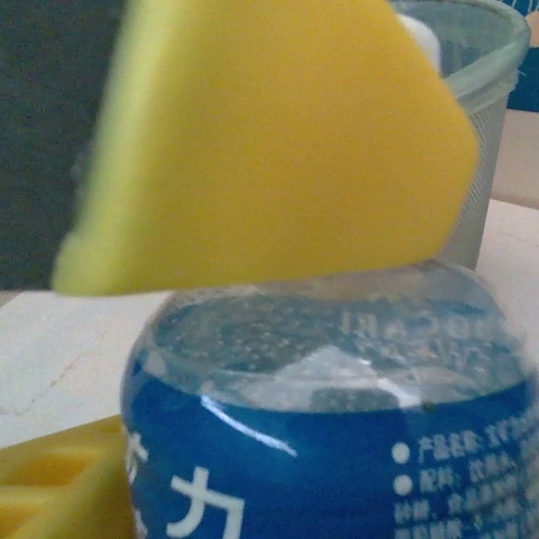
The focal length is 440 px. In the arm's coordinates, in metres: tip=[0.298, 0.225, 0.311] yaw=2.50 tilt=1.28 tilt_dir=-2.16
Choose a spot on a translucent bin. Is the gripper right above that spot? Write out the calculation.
Translucent bin: pixel (493, 112)
Where the gripper would land: below the picture
Gap right in the picture ≈ 0.093 m
Gap up in the picture ≈ 0.222 m
Picture right, in the arm's axes = (cos(yaw), sin(yaw)) = (cos(2.50), sin(2.50)) = (-0.801, 0.598)
Picture up, in the arm's axes = (-sin(yaw), cos(yaw)) = (-0.598, -0.801)
Move = gap right × picture right + gap up × picture up = 0.093 × (-0.801, 0.598) + 0.222 × (-0.598, -0.801) = (-0.207, -0.122) m
Target = tip + move = (0.298, 0.225) + (-0.207, -0.122) = (0.091, 0.103) m
Length of the move = √((-0.207)² + (-0.122)²) = 0.240 m
Lined up (within 0.02 m)? 0.240 ≥ 0.02, so no
